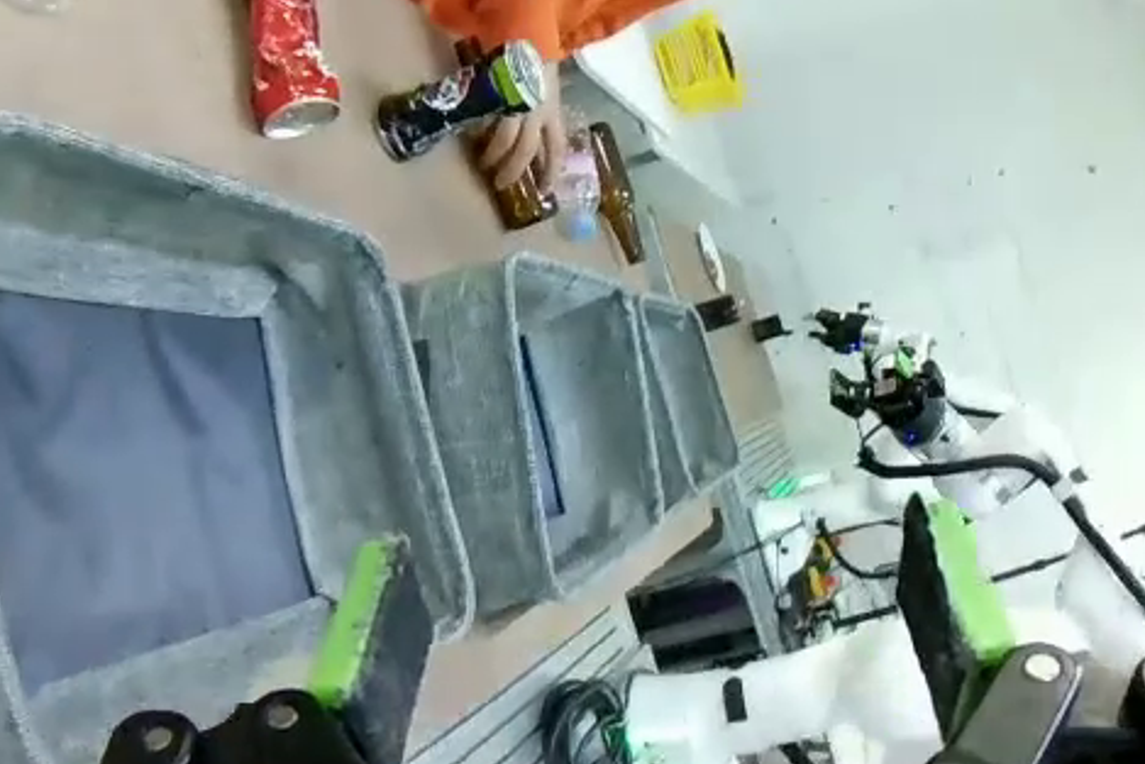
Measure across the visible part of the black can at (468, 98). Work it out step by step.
Physical size ≈ 13.4 cm
Opposite edges: (382, 137), (541, 67)
Size in the image = √((541 − 382)² + (137 − 67)²) = 174 px
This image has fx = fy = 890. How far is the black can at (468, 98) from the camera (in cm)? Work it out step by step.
Depth = focal length × physical size / size in the image = 890 × 13.4 / 174 = 68.5 cm
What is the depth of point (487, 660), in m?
0.577
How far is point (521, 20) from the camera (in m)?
0.865
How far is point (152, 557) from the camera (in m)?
0.338
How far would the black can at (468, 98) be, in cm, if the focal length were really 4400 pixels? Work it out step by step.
Depth = focal length × physical size / size in the image = 4400 × 13.4 / 174 = 338.9 cm
